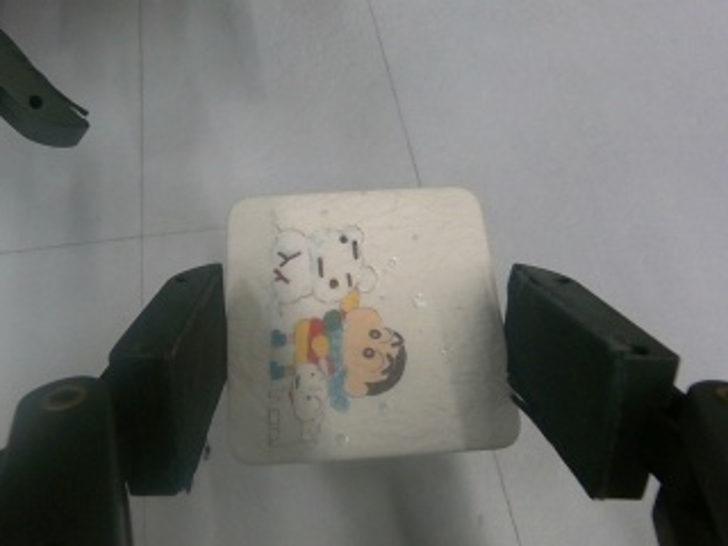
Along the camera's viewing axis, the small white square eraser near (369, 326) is 0.09 meters out.
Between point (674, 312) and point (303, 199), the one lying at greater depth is point (674, 312).
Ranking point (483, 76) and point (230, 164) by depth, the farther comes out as point (483, 76).
